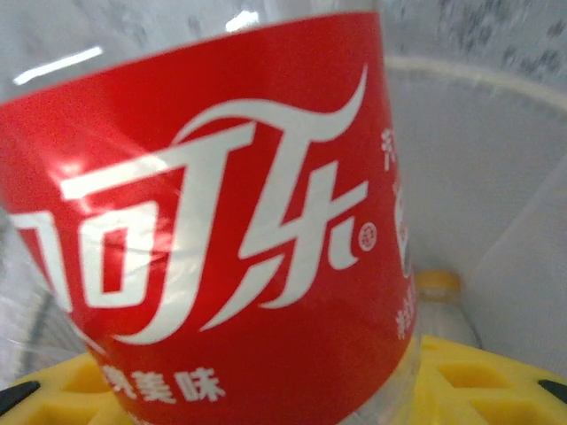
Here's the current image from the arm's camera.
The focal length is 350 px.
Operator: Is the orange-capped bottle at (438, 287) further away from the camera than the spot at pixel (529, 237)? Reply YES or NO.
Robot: YES
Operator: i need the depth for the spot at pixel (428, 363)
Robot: 7cm
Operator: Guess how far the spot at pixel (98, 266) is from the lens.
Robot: 5cm
